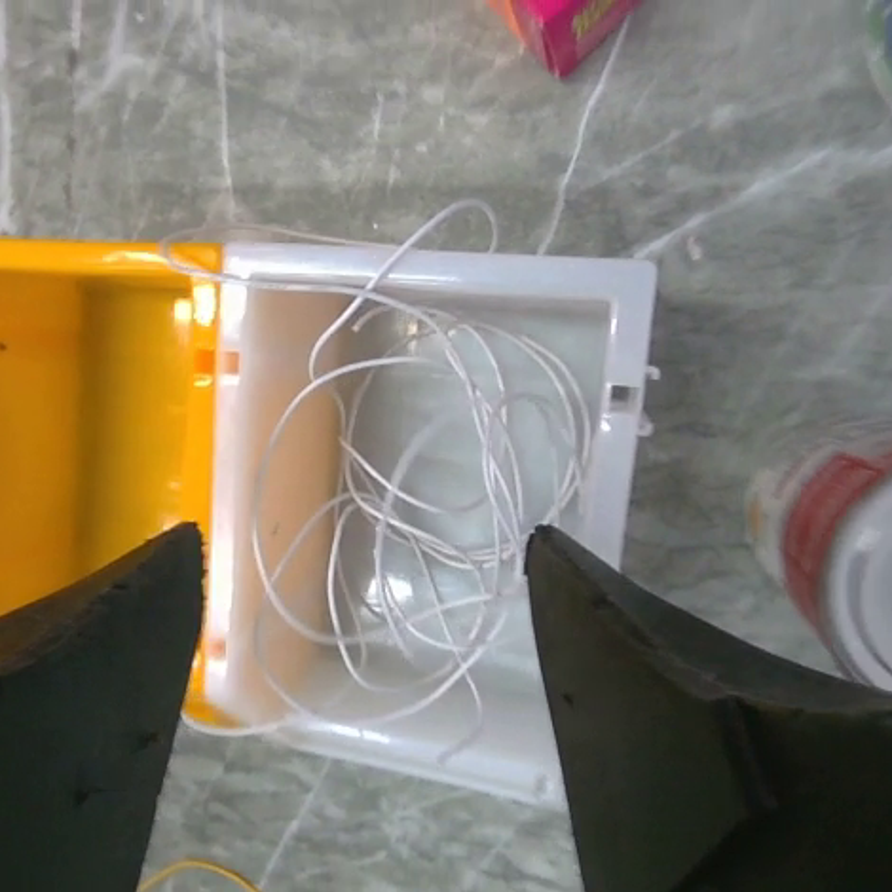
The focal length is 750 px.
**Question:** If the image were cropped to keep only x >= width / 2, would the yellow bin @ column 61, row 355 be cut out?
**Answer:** Yes

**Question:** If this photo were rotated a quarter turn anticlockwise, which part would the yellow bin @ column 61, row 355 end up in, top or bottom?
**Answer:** Bottom

